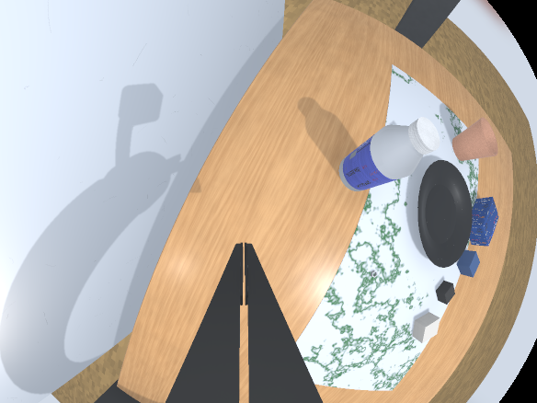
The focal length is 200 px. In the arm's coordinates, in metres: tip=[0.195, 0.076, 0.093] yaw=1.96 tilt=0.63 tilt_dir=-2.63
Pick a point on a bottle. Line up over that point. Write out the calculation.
Bottle: at (389, 155)
Going straight down, the gripper lands at: (253, 231)
Offset right in the picture ≈ 0.132 m
Offset up in the picture ≈ 0.074 m
Picture right, in the arm's axes = (cos(yaw), sin(yaw)) = (cos(1.96), sin(1.96)) = (-0.379, 0.925)
Picture up, in the arm's axes = (-sin(yaw), cos(yaw)) = (-0.925, -0.379)
Move = offset right × picture right + offset up × picture up = 0.132 × (-0.379, 0.925) + 0.074 × (-0.925, -0.379) = (-0.118, 0.094) m
Goal = tip + move = (0.195, 0.076) + (-0.118, 0.094) = (0.077, 0.170) m
Distance to move = √((-0.118)² + 0.094²) = 0.151 m
Already lined up (within 0.02 m)? 0.151 ≥ 0.02, so no
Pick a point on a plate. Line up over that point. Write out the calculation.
Plate: at (444, 213)
Going straight down, the gripper lands at: (253, 231)
Offset right in the picture ≈ 0.360 m
Offset up in the picture ≈ 0.020 m
Picture right, in the arm's axes = (cos(yaw), sin(yaw)) = (cos(1.96), sin(1.96)) = (-0.379, 0.925)
Picture up, in the arm's axes = (-sin(yaw), cos(yaw)) = (-0.925, -0.379)
Move = offset right × picture right + offset up × picture up = 0.360 × (-0.379, 0.925) + 0.020 × (-0.925, -0.379) = (-0.155, 0.325) m
Goal = tip + move = (0.195, 0.076) + (-0.155, 0.325) = (0.040, 0.401) m
Distance to move = √((-0.155)² + 0.325²) = 0.360 m
Already lined up (within 0.02 m)? 0.360 ≥ 0.02, so no
